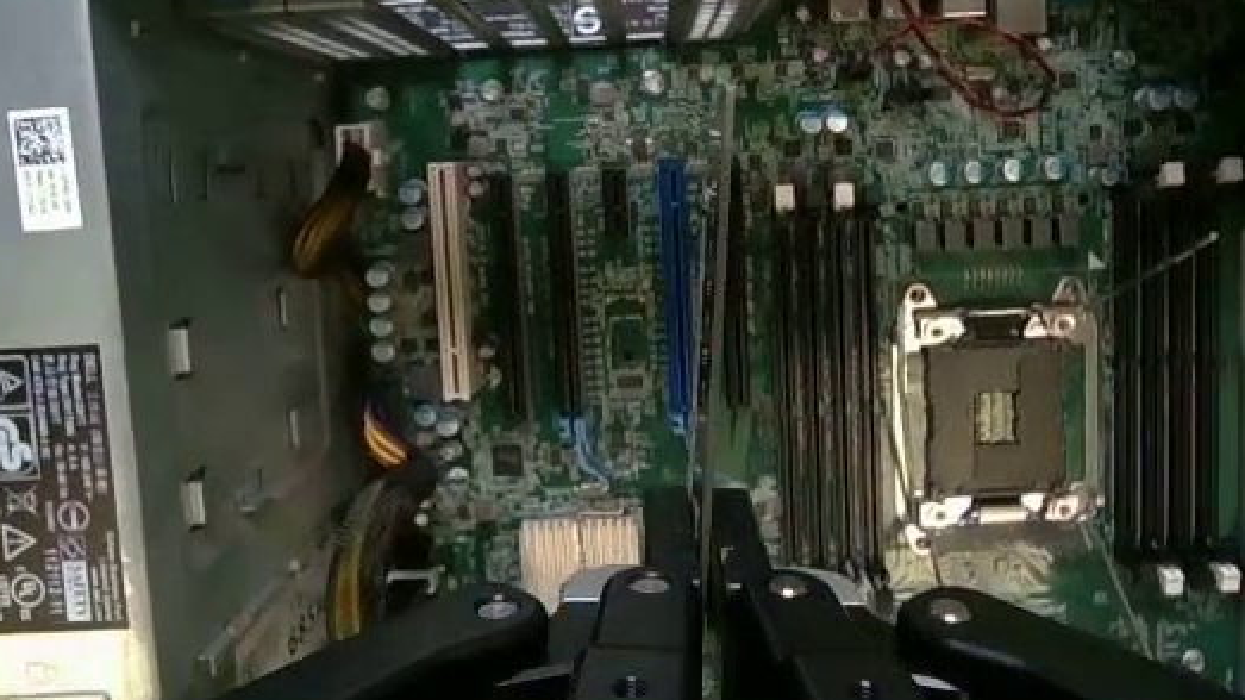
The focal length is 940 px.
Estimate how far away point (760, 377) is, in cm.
34.9
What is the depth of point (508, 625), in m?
0.100
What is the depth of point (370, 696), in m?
0.087
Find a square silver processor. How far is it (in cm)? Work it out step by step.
Position in the image: (984, 429)
Edges: (992, 308), (999, 522)
Size in the image = sqrt((999 - 992)^2 + (522 - 308)^2) = 214 px
Actual size ≈ 8.1 cm
Depth = focal length * actual size / size in the image = 940 * 8.1 / 214 = 35.6 cm
